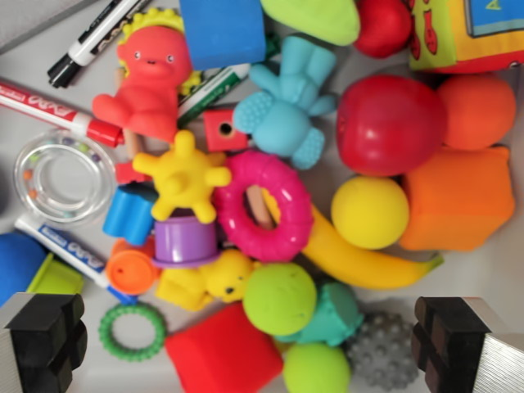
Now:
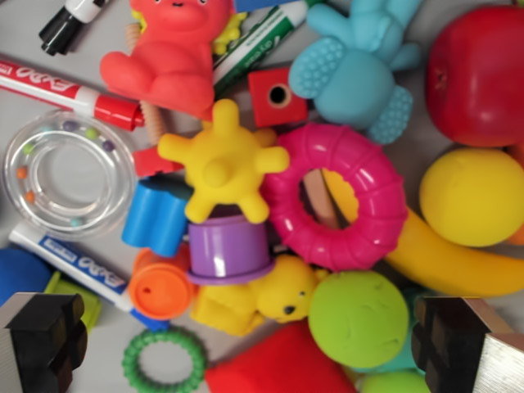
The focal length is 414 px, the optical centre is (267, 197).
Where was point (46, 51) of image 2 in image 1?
[52, 84]
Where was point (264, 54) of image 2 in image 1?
[218, 97]
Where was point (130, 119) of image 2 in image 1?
[114, 139]
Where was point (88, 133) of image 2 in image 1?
[81, 148]
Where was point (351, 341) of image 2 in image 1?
[269, 313]
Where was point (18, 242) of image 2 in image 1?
[21, 228]
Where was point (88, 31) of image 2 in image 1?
[85, 71]
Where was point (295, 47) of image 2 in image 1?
[241, 93]
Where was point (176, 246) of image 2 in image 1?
[144, 238]
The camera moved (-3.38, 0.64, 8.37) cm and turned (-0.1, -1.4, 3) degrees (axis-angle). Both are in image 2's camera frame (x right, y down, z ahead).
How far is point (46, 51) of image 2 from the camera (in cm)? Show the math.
Match in image 1: (52, 84)
Lens distortion: small
Corrected for the turn = (52, 84) rotated by (0.1, 1.4, -3) degrees = (59, 96)
Disparity in y = 96 - 51 = 45 px
Pixels from centre = 96 - 197 = -101 px
Depth = (focal length * move down - pixels from centre * move ahead) / disparity = (414 * 0.64 - (-101) * 8.37) / 45 = (264.96 - (-845.37)) / 45 = 1110.33 / 45 = 24.7 cm
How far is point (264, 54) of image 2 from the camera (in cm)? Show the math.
Match in image 1: (218, 97)
Lens distortion: small
Corrected for the turn = (218, 97) rotated by (0.1, 1.4, -3) degrees = (223, 99)
Disparity in y = 99 - 54 = 45 px
Pixels from centre = 99 - 197 = -98 px
Depth = (focal length * move down - pixels from centre * move ahead) / disparity = (414 * 0.64 - (-98) * 8.37) / 45 = (264.96 - (-820.26)) / 45 = 1085.22 / 45 = 24.1 cm
